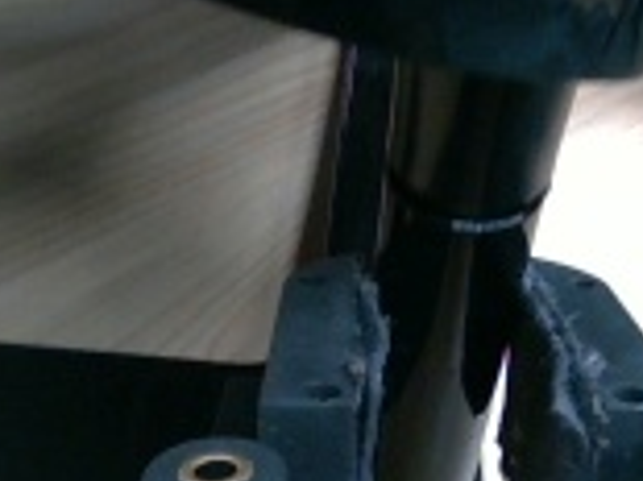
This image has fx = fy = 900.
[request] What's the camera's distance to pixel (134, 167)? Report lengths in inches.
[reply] That's 8.2 inches.
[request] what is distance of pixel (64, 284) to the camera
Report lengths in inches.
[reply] Close to 7.1 inches.
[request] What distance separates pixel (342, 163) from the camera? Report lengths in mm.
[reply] It's 201 millimetres away.
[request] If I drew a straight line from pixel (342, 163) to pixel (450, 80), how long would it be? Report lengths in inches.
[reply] Best guess: 5.0 inches.
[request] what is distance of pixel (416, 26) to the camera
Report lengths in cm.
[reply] It's about 6.6 centimetres away.
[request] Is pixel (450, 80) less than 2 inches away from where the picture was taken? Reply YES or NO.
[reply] NO
